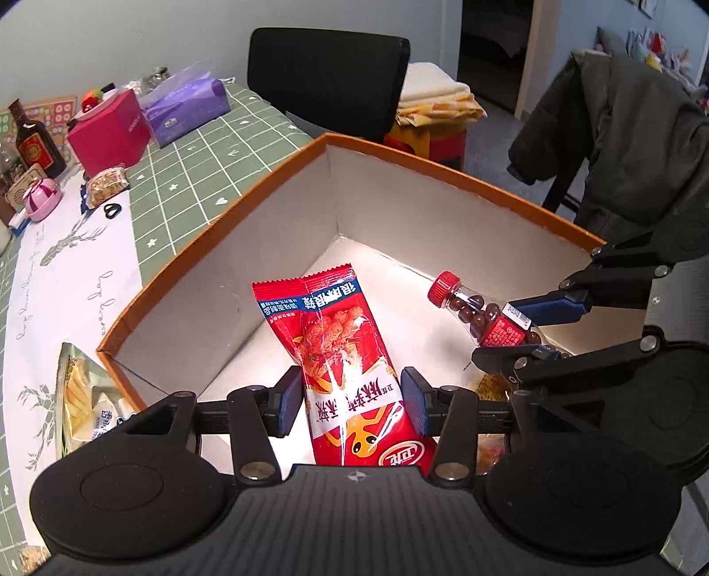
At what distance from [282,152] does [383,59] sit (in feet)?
0.66

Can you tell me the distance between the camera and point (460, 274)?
0.835 ft

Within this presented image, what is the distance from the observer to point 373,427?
0.440 feet

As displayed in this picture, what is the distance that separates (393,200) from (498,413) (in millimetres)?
182

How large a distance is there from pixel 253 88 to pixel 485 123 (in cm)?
167.5

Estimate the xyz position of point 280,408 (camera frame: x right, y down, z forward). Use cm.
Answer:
(-2.5, 3.7, 10.3)

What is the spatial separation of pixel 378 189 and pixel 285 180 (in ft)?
0.23

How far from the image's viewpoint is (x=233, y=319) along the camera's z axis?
0.749 feet

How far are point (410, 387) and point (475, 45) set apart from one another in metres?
3.46

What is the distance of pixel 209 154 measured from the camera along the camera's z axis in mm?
427

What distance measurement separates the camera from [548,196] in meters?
0.59

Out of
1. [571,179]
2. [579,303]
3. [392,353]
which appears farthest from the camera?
[571,179]

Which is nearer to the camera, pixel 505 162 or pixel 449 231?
pixel 449 231

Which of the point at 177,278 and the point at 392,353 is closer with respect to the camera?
the point at 177,278

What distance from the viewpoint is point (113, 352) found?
0.14 m

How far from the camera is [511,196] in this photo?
17.3 cm

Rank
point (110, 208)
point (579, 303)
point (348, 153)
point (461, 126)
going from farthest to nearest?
1. point (461, 126)
2. point (110, 208)
3. point (348, 153)
4. point (579, 303)

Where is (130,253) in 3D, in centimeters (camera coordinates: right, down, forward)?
(-27.2, -5.1, 33.0)

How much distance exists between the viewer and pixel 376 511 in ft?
0.16

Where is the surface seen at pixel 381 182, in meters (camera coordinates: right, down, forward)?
(0.018, -0.081, 0.227)

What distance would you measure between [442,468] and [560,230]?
165mm

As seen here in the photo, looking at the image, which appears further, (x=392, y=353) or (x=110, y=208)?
(x=110, y=208)

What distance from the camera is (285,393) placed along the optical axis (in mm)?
111
